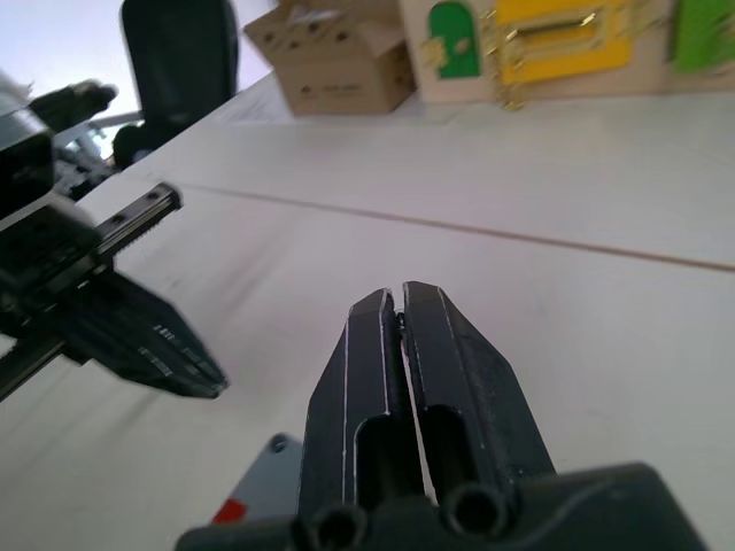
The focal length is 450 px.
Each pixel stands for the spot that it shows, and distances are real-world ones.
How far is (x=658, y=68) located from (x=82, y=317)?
0.413 meters

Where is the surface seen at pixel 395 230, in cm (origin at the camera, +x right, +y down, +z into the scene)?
(1.7, -3.0, 31.6)

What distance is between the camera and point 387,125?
45.1 cm

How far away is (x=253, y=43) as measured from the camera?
52.4cm

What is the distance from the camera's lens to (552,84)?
0.394 m

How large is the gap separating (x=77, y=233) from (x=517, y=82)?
0.356 meters

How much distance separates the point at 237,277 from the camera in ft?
1.021

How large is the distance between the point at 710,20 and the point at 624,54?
0.186 ft

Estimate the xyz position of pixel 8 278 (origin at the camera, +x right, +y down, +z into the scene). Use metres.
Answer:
(-0.125, 0.002, 0.152)

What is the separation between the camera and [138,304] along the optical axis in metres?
0.166

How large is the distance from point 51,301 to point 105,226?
0.041 m

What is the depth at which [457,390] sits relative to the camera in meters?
0.063

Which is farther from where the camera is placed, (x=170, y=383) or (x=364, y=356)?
(x=170, y=383)

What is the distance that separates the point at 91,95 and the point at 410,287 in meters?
0.225

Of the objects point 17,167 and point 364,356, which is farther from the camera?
point 17,167

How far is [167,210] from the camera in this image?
209 mm

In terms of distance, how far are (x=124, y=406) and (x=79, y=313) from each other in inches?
4.12

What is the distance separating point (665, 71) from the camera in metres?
0.343

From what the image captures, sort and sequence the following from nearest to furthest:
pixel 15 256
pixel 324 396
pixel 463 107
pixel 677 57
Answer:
1. pixel 324 396
2. pixel 15 256
3. pixel 677 57
4. pixel 463 107

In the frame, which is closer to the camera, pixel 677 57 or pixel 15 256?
pixel 15 256

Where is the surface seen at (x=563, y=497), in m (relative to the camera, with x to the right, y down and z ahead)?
(0.020, 0.024, 0.047)

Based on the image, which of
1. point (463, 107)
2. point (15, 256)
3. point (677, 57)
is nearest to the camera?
point (15, 256)

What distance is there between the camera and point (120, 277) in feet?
0.567
